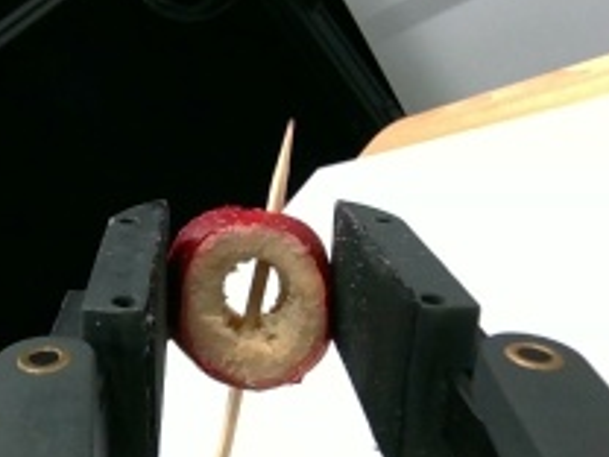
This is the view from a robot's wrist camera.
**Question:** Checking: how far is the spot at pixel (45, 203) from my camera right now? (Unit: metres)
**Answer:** 1.232 metres

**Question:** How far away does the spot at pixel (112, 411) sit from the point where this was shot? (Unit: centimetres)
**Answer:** 7.2 centimetres

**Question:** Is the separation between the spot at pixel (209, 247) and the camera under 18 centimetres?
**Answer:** yep

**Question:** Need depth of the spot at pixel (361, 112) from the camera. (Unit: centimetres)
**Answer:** 159.3 centimetres

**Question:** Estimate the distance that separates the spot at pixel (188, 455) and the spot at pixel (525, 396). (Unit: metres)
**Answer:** 0.328 metres

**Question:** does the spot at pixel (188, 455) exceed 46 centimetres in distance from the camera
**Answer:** nope

